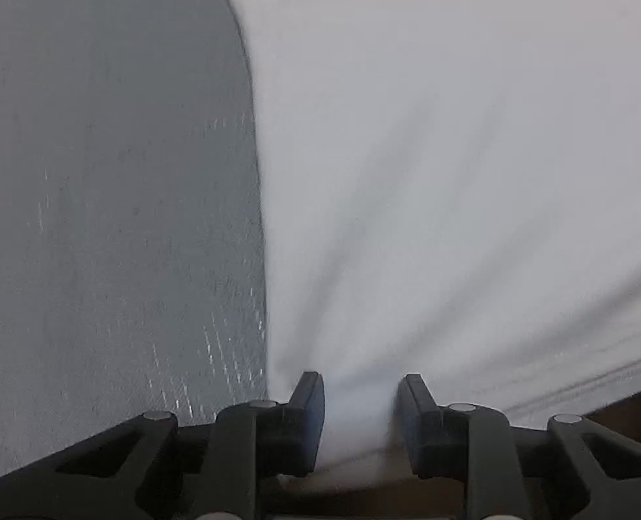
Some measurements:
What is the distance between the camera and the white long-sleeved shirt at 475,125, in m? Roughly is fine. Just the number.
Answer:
0.15
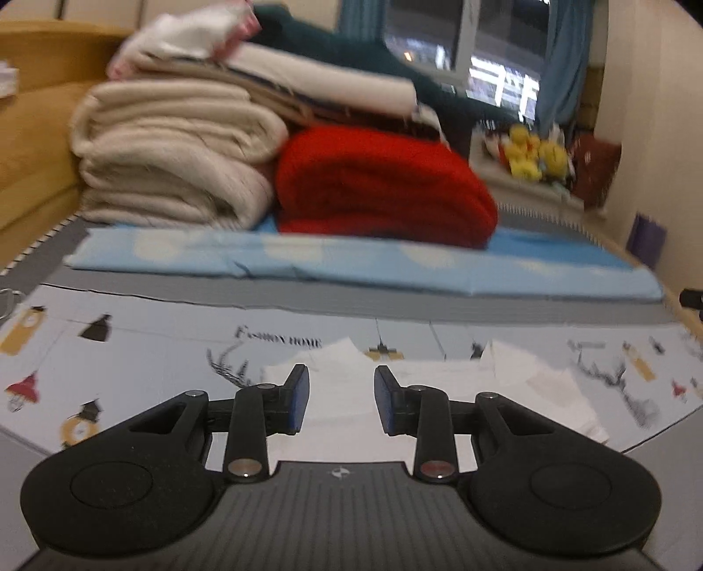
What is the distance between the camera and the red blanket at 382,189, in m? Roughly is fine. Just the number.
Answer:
0.70
